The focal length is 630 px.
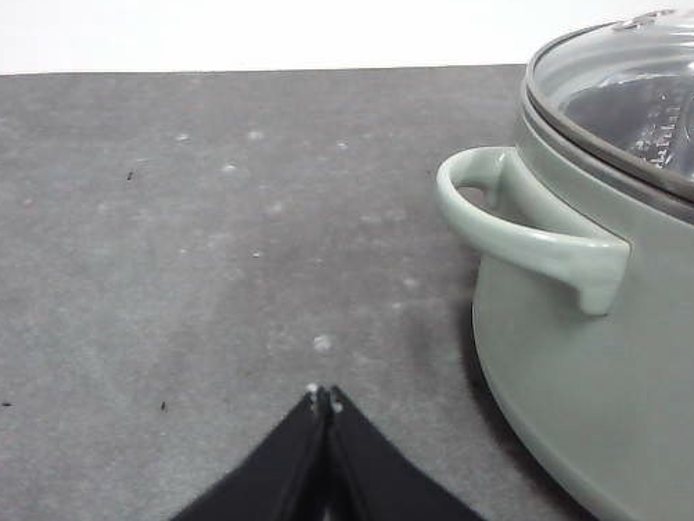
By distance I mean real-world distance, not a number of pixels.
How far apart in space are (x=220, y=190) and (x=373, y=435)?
401 mm

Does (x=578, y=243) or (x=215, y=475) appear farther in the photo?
(x=215, y=475)

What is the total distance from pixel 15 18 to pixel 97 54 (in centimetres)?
9.3

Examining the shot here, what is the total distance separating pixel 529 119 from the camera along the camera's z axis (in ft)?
0.735

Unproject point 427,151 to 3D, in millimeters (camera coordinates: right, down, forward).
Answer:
(69, -94, 549)

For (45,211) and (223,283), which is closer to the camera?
(223,283)

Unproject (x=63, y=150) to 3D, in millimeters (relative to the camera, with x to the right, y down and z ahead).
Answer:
(-248, -96, 546)

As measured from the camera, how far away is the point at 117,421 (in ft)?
0.925

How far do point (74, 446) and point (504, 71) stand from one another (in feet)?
2.090

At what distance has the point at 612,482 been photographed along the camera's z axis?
0.204 meters

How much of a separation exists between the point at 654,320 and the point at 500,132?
1.425 ft

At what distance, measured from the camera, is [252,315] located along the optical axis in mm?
351

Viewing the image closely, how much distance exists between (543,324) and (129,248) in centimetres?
28.8

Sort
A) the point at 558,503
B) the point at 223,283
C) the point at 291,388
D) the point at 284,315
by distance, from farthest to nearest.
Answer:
the point at 223,283 → the point at 284,315 → the point at 291,388 → the point at 558,503

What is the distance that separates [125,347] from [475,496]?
19.0 cm

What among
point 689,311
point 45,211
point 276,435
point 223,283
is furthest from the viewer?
point 45,211

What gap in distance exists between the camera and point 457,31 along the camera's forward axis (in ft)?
2.483

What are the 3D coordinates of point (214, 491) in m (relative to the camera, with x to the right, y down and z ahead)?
(-0.019, 0.032, 0.086)

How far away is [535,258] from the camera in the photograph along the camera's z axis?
18.1 cm

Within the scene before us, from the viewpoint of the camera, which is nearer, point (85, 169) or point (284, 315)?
point (284, 315)

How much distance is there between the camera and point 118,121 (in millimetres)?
606

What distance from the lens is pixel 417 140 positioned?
0.570 metres

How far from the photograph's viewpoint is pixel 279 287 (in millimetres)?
373
